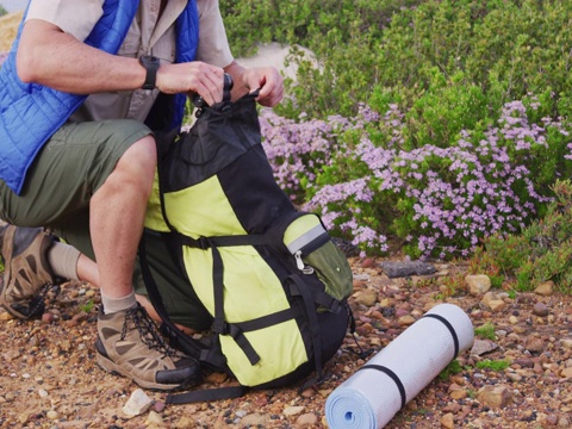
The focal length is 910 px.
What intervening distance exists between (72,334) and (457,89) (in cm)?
240

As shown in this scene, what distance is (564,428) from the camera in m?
3.21

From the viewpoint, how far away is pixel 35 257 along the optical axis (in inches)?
167

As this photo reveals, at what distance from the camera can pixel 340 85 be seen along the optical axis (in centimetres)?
607

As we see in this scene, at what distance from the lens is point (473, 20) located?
6.99 meters

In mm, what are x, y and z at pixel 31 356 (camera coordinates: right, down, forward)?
(-1138, 637, 4034)

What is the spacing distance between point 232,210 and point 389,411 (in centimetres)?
95

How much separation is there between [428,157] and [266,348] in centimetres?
168

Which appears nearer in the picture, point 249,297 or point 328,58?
point 249,297

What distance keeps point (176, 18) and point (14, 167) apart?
3.05 feet

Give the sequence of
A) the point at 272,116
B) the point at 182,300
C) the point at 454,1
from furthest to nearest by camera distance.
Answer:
1. the point at 454,1
2. the point at 272,116
3. the point at 182,300

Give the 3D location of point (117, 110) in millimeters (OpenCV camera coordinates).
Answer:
(-729, -451, 3909)

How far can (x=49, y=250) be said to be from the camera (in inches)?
167

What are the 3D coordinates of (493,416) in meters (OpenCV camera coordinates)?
(0.75, 0.73, 3.30)

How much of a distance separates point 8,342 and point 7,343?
0.04ft

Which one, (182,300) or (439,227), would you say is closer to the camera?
(182,300)

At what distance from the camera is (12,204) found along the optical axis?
385cm

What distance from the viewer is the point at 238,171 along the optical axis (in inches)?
137

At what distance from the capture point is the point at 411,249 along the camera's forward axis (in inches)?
190

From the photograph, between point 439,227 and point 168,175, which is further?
point 439,227

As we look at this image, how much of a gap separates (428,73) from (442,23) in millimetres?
740

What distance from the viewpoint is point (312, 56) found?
7053 millimetres

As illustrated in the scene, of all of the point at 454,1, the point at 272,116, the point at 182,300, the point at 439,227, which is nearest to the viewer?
the point at 182,300
